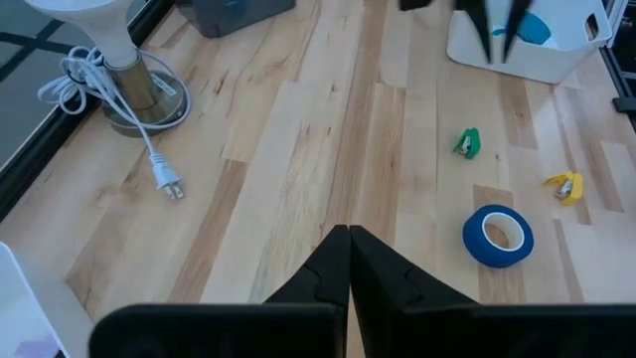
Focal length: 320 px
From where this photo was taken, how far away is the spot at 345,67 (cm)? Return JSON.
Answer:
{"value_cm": 48.0}
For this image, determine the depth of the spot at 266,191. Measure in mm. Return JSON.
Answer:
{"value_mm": 363}
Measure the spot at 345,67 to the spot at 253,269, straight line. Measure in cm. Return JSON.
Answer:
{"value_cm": 32.2}
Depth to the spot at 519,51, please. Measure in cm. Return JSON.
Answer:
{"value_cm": 45.2}
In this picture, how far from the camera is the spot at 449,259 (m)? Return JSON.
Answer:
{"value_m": 0.333}
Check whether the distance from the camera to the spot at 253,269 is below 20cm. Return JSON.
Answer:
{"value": false}
